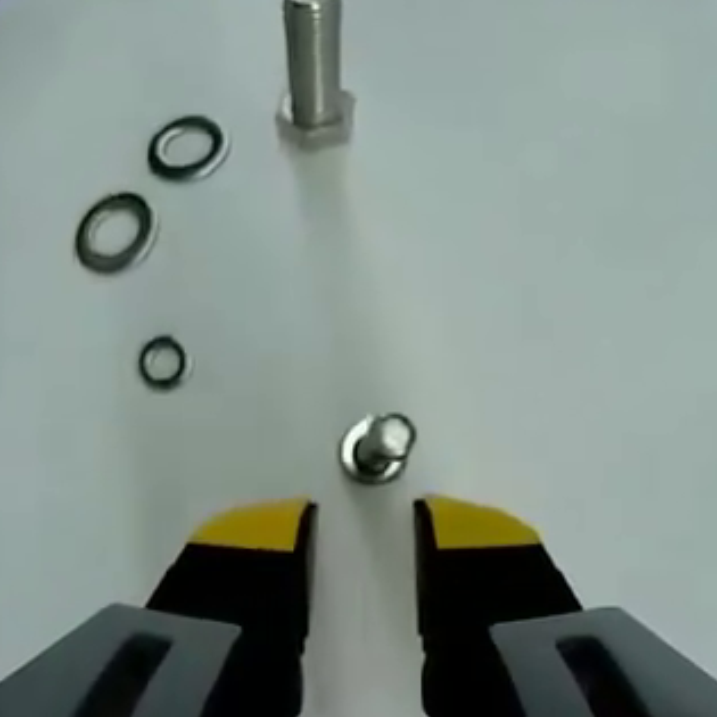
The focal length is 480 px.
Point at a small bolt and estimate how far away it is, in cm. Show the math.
Location: (381, 449)
Edge pixels: (345, 435), (407, 459)
Span in pixels = √((407 − 345)² + (459 − 435)²) = 66 px
Physical span ≈ 2.1 cm
Distance from the camera = focal length × physical span ÷ span in pixels = 480 × 2.1 ÷ 66 = 15.3 cm
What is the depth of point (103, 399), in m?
0.148
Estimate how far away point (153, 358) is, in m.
0.155
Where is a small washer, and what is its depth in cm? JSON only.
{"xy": [160, 363], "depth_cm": 15.4}
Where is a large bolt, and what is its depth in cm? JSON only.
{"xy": [310, 55], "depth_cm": 15.3}
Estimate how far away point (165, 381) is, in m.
0.151
